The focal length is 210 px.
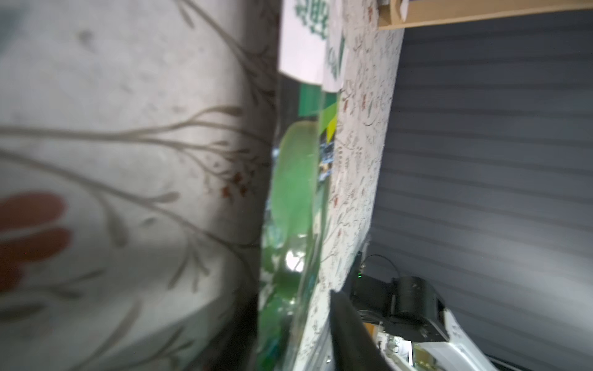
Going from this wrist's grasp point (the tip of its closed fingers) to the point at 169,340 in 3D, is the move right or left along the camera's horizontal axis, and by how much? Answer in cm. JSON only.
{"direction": "left", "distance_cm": 3.3}

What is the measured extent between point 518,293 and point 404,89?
567 mm

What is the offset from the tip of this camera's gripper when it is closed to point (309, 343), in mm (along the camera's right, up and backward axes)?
(13, -91, -102)

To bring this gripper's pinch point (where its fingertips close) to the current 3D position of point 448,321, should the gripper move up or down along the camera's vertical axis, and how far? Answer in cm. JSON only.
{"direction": "down", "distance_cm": 15.3}

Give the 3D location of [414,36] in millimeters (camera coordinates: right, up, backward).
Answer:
(320, 375, -561)

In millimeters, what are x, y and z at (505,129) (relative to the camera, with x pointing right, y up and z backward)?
(502, 125, -497)

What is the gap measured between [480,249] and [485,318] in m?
0.18

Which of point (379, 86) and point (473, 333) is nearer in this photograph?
point (379, 86)

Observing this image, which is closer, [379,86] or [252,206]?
[252,206]

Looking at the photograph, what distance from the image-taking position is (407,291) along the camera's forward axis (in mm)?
336

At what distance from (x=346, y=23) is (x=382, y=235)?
2.014ft

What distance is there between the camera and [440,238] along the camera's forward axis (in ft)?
1.90

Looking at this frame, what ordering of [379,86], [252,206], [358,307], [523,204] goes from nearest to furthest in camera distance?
[252,206]
[379,86]
[358,307]
[523,204]

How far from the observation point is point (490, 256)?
53.4 centimetres

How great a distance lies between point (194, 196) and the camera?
0.05 meters

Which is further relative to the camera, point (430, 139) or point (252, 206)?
point (430, 139)

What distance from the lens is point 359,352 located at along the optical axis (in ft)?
0.20

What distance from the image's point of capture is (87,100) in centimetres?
3.3

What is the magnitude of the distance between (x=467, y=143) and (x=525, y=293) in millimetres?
374

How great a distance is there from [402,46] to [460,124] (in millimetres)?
252

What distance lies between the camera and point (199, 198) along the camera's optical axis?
5.4 centimetres

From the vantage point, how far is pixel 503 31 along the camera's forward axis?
48.4 centimetres

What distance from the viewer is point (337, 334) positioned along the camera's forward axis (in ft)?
0.26

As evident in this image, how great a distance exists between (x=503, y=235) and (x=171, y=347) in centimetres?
72.5

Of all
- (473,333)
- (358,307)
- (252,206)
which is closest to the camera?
(252,206)

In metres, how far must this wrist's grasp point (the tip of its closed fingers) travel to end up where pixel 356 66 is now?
0.17

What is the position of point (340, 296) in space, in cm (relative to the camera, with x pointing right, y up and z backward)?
(1.9, -4.5, -8.9)
